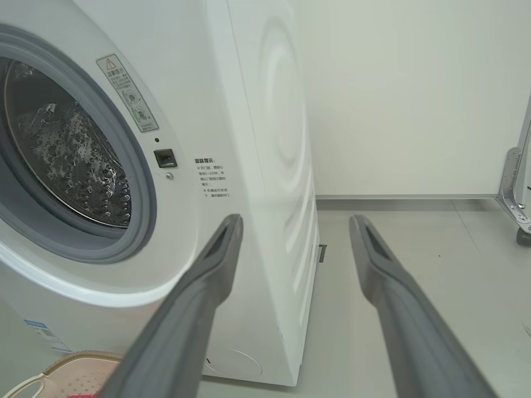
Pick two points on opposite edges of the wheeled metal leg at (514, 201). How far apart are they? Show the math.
Actual size ≈ 24.1 cm
Edges: (505, 161), (525, 245)
Apparent size = √((525 - 505)² + (245 - 161)²) = 86 px
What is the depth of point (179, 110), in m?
0.243
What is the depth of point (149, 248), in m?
0.372
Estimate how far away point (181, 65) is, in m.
0.224
